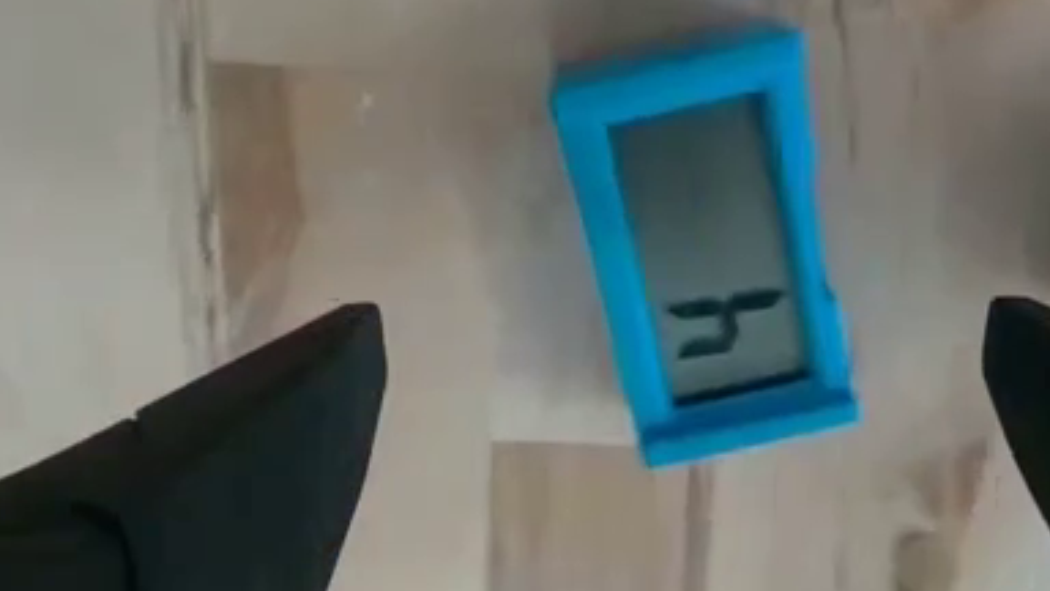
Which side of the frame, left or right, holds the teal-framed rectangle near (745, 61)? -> right
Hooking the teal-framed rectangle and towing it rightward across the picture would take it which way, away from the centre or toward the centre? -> away from the centre
